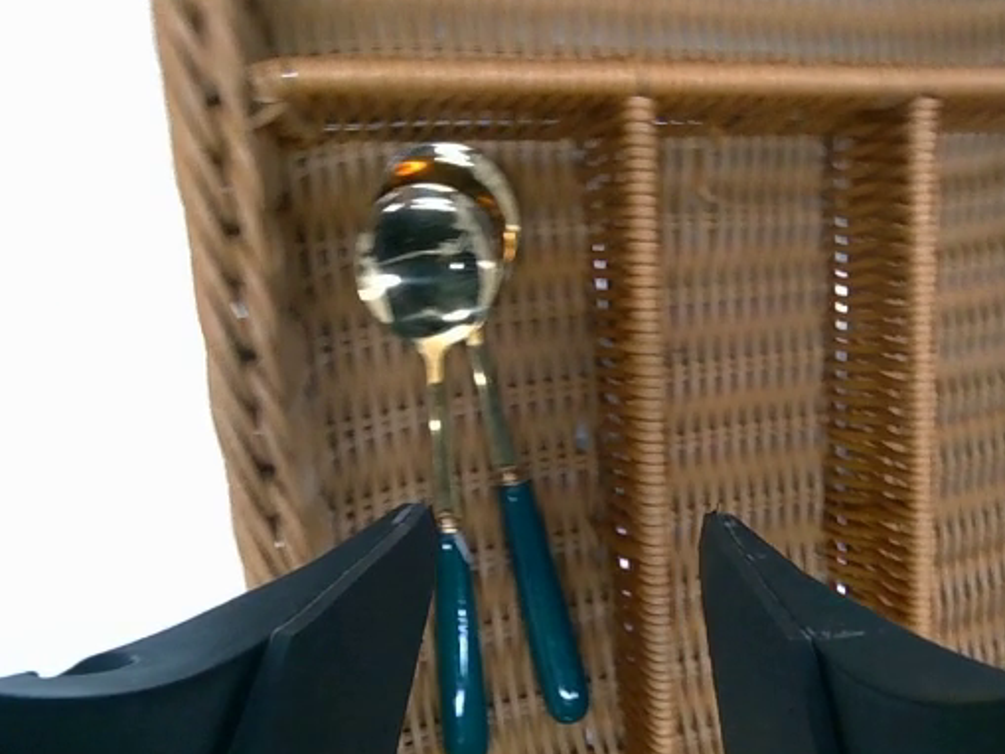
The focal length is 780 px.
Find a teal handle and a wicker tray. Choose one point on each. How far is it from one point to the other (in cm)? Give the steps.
Teal handle: at (549, 634), depth ~ 24.7 cm
Wicker tray: at (853, 289), depth ~ 25.1 cm
Offset across the image ~ 14.8 cm
Depth offset = 25.1 - 24.7 = 0.4 cm
Total distance = sqrt(offset across the image**2 + depth offset**2) = sqrt(14.8**2 + 0.4**2) = 14.8 cm
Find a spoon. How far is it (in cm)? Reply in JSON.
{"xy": [445, 164], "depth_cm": 20.8}
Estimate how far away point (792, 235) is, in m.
0.261
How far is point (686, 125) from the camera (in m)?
0.225
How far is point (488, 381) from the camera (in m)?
0.239
